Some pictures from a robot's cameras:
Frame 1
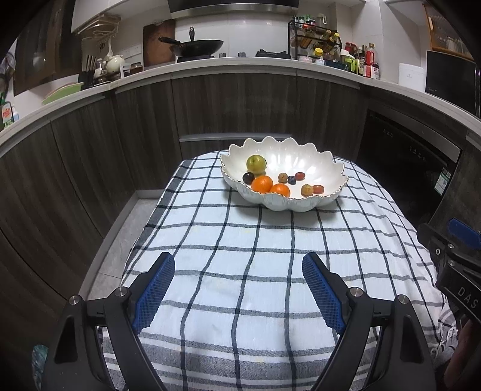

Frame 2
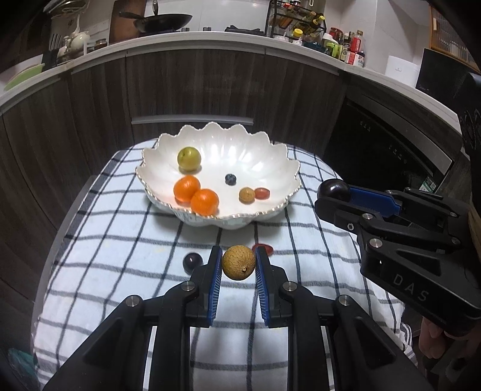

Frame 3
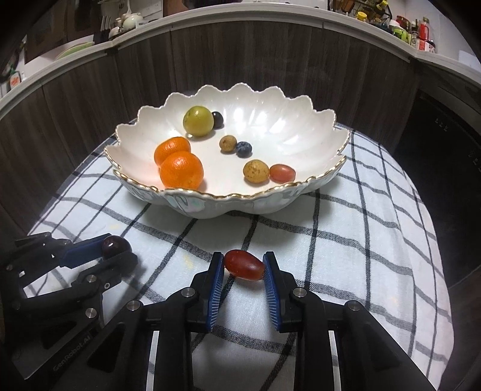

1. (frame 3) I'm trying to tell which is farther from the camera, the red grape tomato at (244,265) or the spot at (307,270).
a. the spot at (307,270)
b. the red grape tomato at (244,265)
a
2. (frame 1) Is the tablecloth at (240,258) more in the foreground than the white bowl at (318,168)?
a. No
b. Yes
b
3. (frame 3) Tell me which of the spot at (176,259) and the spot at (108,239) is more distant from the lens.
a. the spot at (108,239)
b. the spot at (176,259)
b
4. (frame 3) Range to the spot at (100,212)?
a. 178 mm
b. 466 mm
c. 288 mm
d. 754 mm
a
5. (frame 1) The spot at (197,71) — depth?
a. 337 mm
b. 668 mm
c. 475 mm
b
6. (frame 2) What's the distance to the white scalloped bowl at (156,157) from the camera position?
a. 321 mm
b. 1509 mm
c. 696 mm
a
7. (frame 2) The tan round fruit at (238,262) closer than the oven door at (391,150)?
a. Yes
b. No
a
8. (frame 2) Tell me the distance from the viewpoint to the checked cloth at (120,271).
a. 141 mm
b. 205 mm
b
